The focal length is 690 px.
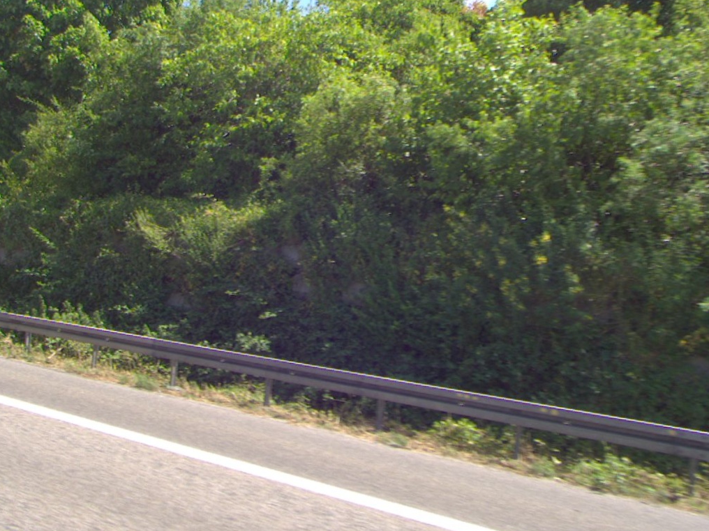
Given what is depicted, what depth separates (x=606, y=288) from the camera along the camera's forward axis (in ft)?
38.1

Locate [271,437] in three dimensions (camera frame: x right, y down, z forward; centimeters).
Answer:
(-102, 204, 827)

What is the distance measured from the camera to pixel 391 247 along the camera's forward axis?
13.7 metres

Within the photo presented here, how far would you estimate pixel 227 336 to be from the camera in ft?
46.3

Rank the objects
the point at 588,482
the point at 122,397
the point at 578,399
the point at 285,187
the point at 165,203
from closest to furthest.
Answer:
the point at 588,482 < the point at 122,397 < the point at 578,399 < the point at 285,187 < the point at 165,203

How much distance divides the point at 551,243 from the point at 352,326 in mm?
4051

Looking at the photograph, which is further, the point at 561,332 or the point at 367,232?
the point at 367,232

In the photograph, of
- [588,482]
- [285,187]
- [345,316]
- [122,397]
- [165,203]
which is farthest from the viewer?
[165,203]

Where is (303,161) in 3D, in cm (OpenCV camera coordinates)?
(-115, -221, 1541)

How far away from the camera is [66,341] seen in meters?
12.6

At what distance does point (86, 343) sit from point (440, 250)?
22.3 feet

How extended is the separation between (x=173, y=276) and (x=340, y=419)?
265 inches

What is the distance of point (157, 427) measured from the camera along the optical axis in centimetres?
794

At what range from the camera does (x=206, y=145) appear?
16.9 m

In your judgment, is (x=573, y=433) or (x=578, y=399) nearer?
(x=573, y=433)

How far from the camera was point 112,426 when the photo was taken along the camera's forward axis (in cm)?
758

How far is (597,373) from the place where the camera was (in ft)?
35.7

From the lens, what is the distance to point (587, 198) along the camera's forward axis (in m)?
12.1

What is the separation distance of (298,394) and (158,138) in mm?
10217

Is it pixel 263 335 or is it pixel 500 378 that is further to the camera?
pixel 263 335

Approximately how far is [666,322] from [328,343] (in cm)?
589

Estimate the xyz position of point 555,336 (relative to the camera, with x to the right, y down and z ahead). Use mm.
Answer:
(3324, 1148, 11748)

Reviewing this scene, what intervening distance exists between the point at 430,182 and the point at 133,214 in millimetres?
7594
